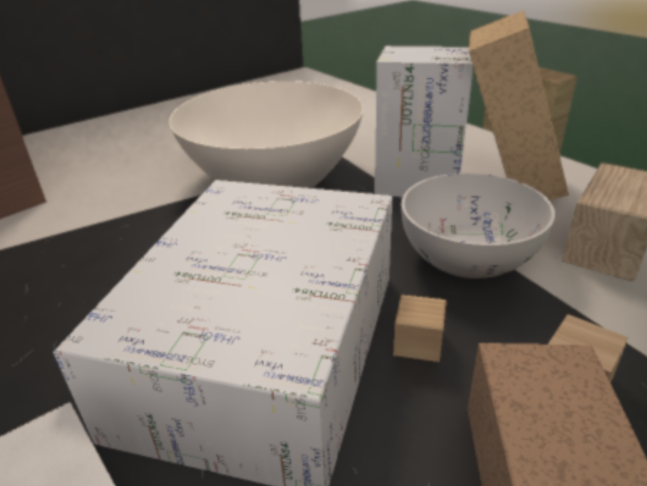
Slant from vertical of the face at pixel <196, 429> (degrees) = 0
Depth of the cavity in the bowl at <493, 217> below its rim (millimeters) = 35
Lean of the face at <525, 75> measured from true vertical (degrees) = 0
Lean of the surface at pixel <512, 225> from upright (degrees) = 38
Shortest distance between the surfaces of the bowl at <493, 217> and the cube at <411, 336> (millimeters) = 38
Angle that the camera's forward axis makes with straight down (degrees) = 57
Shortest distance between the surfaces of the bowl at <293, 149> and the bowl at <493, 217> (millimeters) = 76
